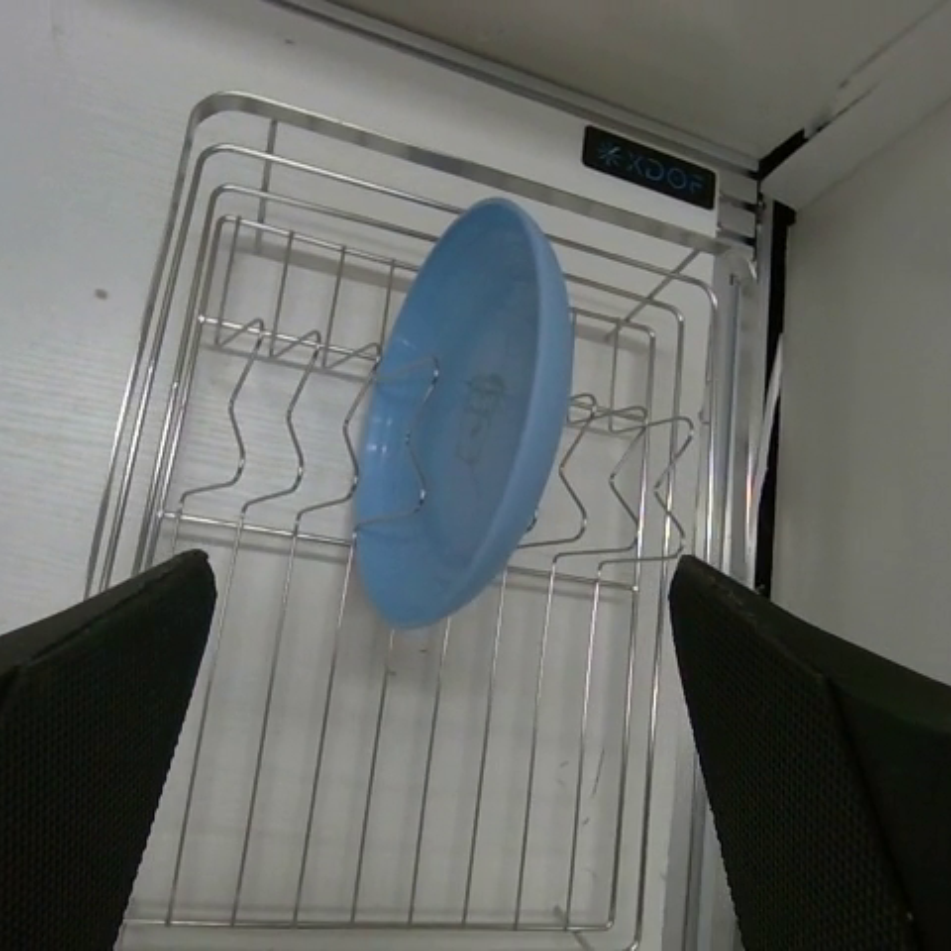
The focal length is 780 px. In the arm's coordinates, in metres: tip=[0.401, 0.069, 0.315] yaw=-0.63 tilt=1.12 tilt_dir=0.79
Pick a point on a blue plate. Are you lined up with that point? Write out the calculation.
Blue plate: pixel (468, 401)
Going straight down, the gripper lands at: (295, 621)
Gap right in the image ≈ 0.067 m
Gap up in the image ≈ 0.103 m
Image right, in the arm's axes = (cos(yaw), sin(yaw)) = (cos(-0.63), sin(-0.63)) = (0.808, -0.589)
Image up, in the arm's axes = (-sin(yaw), cos(yaw)) = (0.589, 0.808)
Move = gap right × image right + gap up × image up = 0.067 × (0.808, -0.589) + 0.103 × (0.589, 0.808) = (0.115, 0.044) m
Target = tip + move = (0.401, 0.069) + (0.115, 0.044) = (0.516, 0.113) m
Length of the move = √(0.115² + 0.044²) = 0.123 m
Lined up (within 0.02 m)? 0.123 ≥ 0.02, so no
